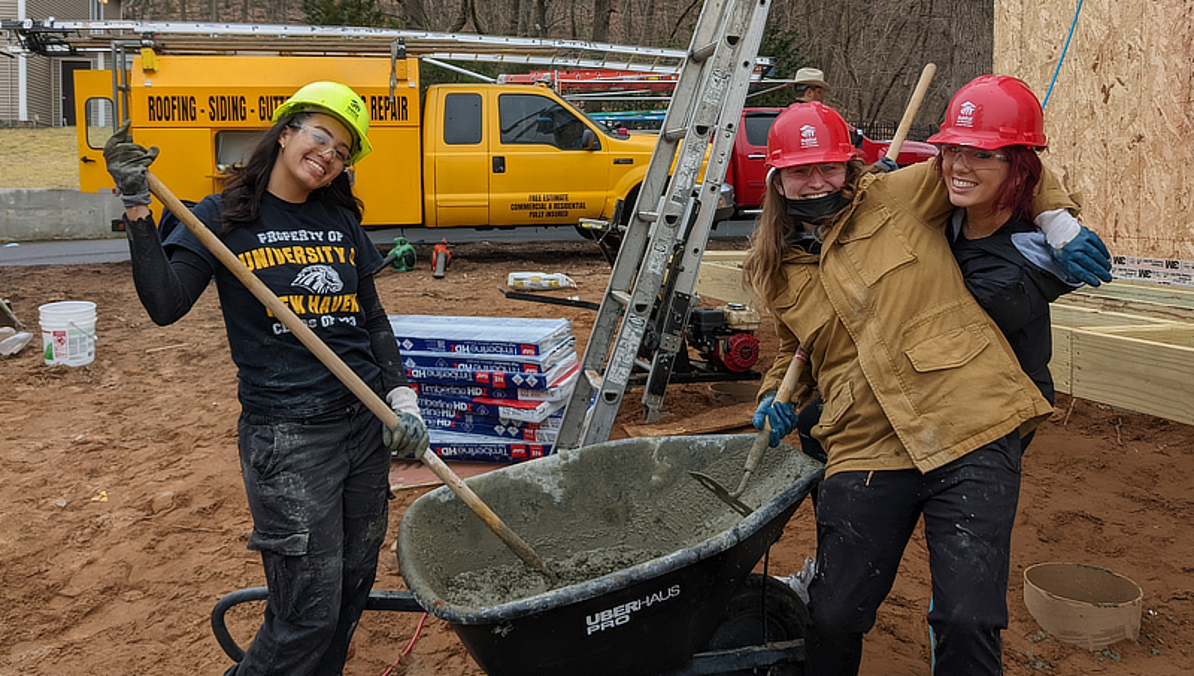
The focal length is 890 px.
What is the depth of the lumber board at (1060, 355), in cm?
387.9
